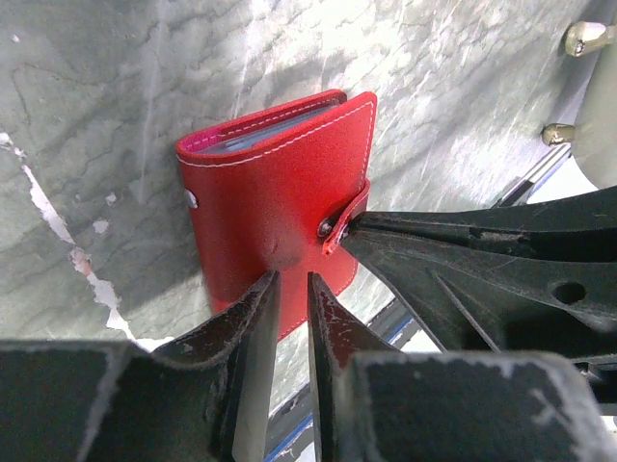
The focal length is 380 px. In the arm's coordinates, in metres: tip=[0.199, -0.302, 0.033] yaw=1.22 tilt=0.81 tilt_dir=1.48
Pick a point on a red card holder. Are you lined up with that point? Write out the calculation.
Red card holder: at (264, 197)
Spot straight below the gripper: (295, 269)
Gap right in the image ~ -0.013 m
Gap up in the image ~ 0.042 m
Image right, in the arm's axes = (cos(yaw), sin(yaw)) = (cos(1.22), sin(1.22)) = (0.344, 0.939)
Image up, in the arm's axes = (-sin(yaw), cos(yaw)) = (-0.939, 0.344)
Move = gap right * image right + gap up * image up = -0.013 * (0.344, 0.939) + 0.042 * (-0.939, 0.344) = (-0.044, 0.002) m
Target = tip + move = (0.199, -0.302) + (-0.044, 0.002) = (0.155, -0.300) m
Distance to move = sqrt((-0.044)**2 + 0.002**2) = 0.044 m
Lined up (within 0.02 m)? 0.044 >= 0.02, so no
